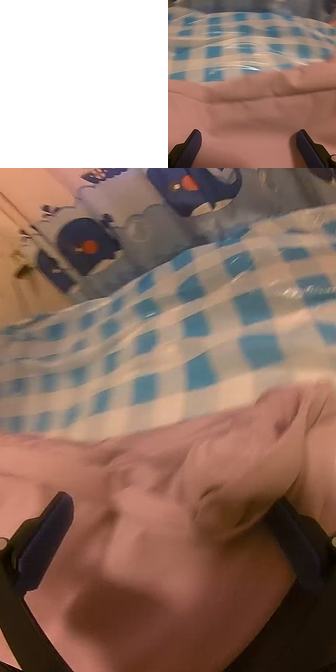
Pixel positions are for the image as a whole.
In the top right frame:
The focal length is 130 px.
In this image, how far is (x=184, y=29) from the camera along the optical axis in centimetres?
41.5

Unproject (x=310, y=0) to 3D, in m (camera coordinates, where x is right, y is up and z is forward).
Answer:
(0.374, 0.545, 0.665)

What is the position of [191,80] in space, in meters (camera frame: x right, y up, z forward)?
(-0.165, 0.013, 0.333)

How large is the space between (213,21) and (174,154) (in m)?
0.521

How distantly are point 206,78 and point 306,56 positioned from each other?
1.165 feet

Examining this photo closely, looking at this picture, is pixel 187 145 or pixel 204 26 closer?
pixel 187 145

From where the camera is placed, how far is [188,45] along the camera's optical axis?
1.300 feet

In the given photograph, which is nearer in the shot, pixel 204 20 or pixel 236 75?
pixel 236 75

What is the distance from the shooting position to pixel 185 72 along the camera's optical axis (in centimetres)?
34.9

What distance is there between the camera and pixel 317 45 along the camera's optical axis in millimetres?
493

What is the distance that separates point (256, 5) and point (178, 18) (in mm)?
435

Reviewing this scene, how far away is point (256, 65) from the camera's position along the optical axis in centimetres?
40.1

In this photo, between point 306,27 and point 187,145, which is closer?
point 187,145

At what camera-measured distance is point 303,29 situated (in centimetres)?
52.2

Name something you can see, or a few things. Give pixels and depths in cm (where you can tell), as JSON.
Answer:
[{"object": "large pink garment", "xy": [270, 118]}, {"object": "blue-and-white checked cover", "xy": [197, 50], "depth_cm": 40.7}]

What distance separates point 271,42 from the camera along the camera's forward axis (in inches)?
18.46

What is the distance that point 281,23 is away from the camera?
0.504m

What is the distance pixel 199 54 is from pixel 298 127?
1.256 ft
